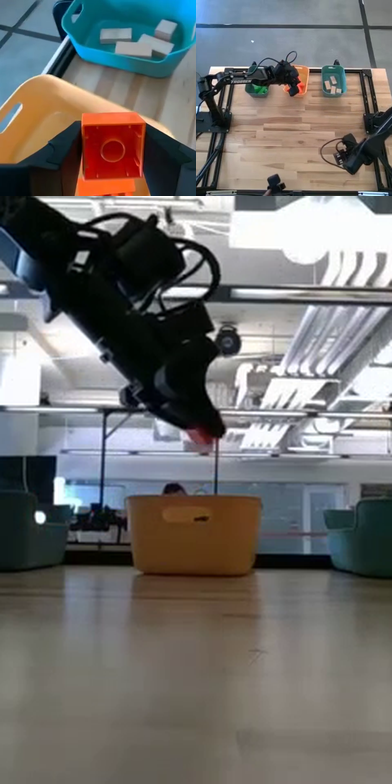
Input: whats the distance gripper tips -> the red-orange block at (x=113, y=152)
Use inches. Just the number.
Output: 0.8
